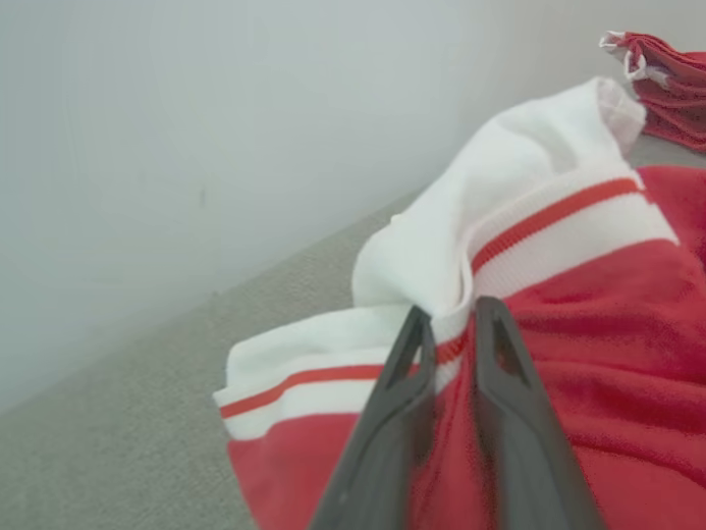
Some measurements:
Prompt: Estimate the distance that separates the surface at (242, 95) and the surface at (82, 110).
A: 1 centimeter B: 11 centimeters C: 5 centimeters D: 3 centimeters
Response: B

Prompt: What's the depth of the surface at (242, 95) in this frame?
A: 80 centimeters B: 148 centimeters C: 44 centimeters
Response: C

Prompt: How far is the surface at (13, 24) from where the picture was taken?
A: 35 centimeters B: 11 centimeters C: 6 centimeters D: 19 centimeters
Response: A

